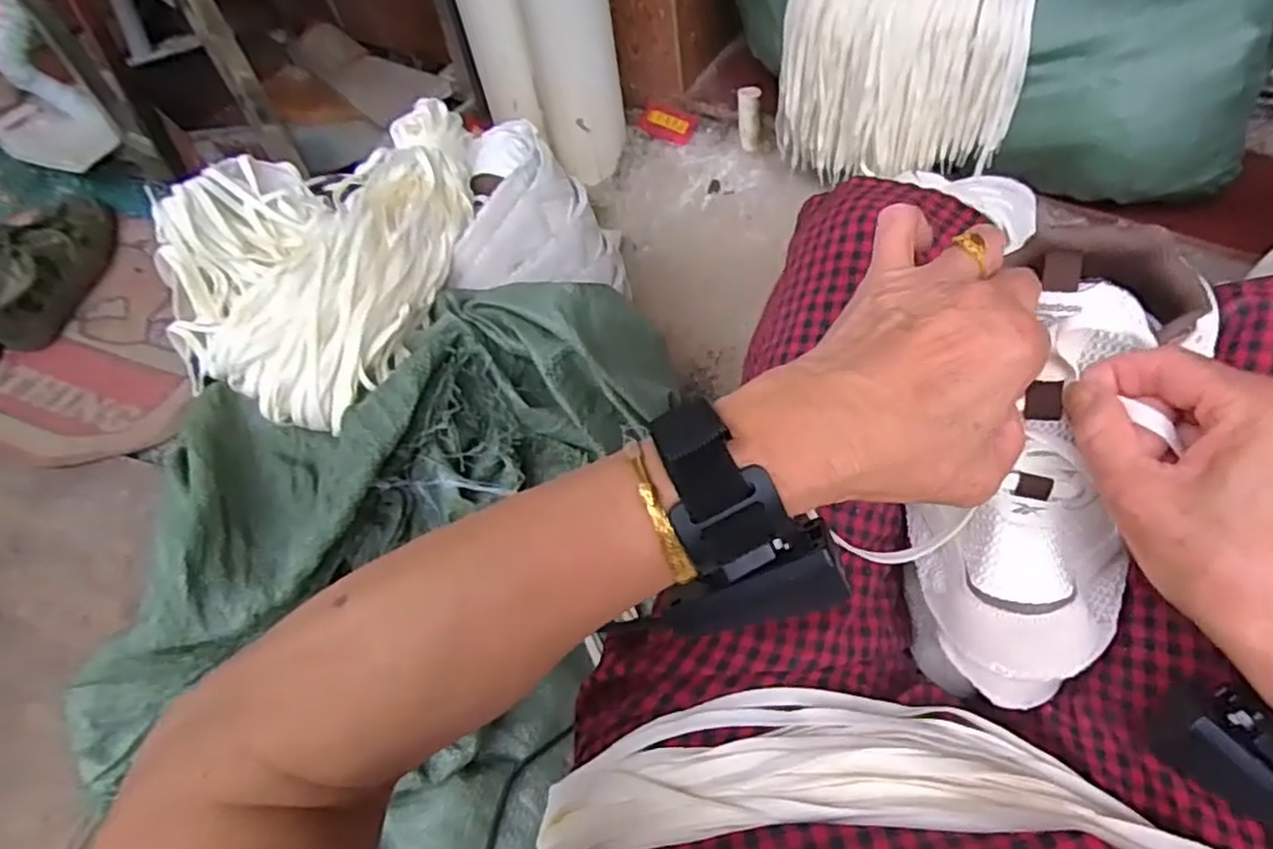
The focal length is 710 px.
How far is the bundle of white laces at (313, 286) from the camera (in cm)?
66.6
